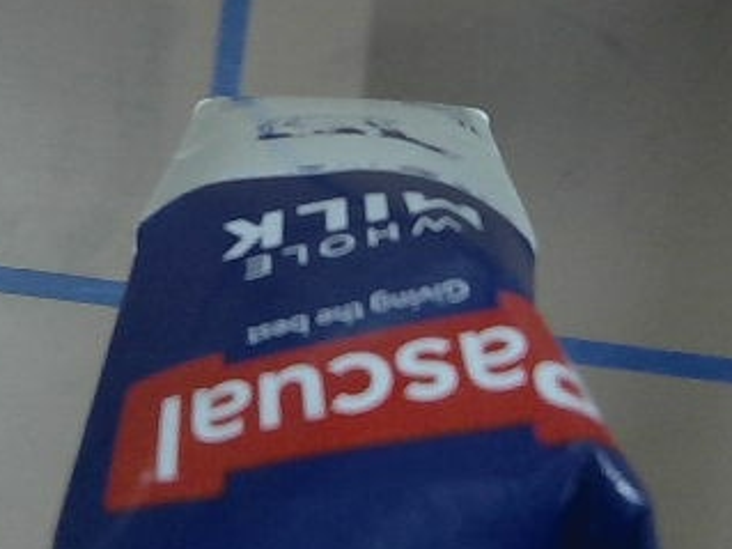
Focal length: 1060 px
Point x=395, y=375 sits 12.8 centimetres from the camera.
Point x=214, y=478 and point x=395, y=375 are 2.5 centimetres apart.
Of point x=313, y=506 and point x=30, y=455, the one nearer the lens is point x=313, y=506.
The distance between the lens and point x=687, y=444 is 42.2 centimetres.
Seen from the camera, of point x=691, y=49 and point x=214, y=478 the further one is point x=691, y=49.
